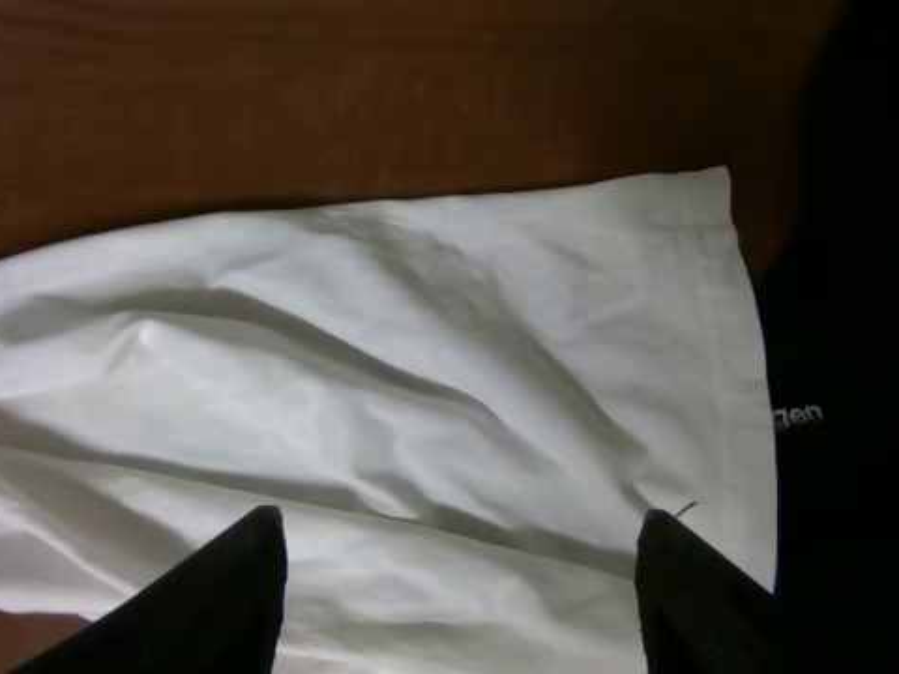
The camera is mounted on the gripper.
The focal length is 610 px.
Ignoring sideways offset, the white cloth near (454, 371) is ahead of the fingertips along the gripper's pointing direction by 16.3 centimetres.
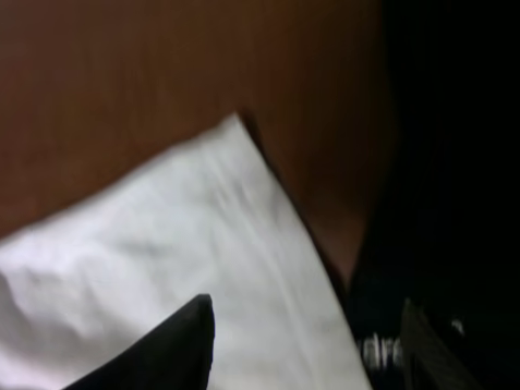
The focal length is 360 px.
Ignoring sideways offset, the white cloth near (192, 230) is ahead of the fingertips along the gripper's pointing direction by 6.3 centimetres.
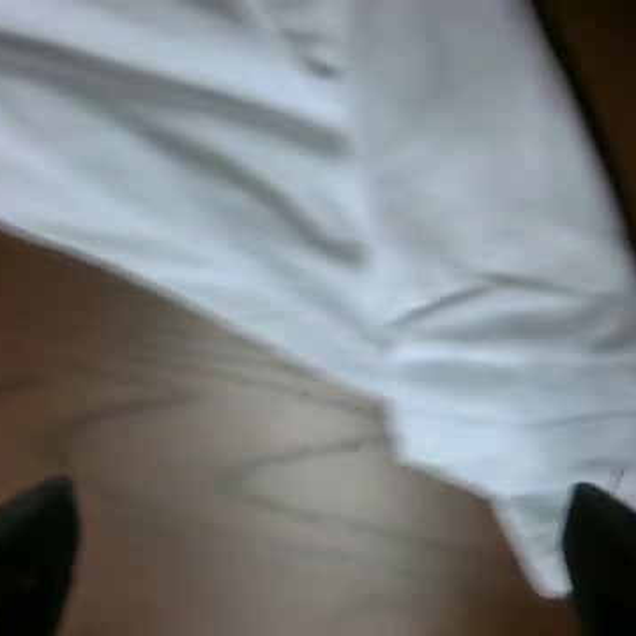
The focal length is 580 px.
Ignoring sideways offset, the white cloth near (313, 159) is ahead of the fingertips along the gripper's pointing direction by 16.5 centimetres.
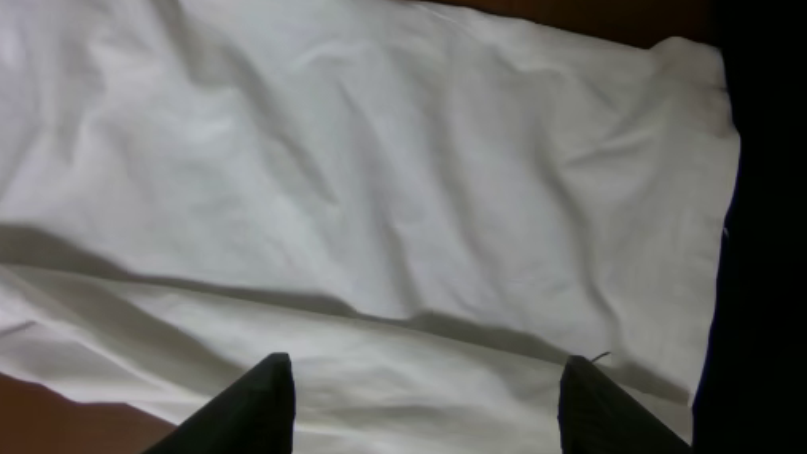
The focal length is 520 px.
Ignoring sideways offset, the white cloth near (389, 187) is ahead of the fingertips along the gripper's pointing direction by 18.7 centimetres.
